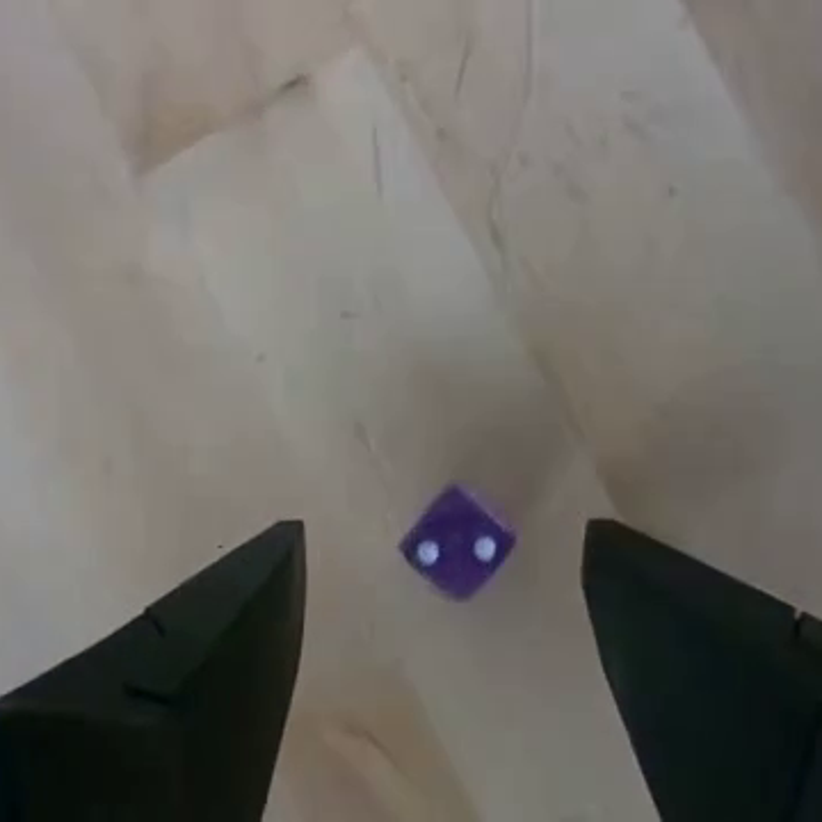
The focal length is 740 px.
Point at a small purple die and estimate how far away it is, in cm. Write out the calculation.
Position in the image: (460, 540)
Opposite edges: (422, 514), (492, 573)
Apparent size = √((492 - 422)² + (573 - 514)²) = 92 px
Actual size ≈ 1.3 cm
Depth = focal length · actual size / apparent size = 740 · 1.3 / 92 = 10.5 cm
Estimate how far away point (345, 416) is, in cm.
11.4
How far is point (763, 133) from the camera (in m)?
0.105
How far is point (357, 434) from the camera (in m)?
0.114
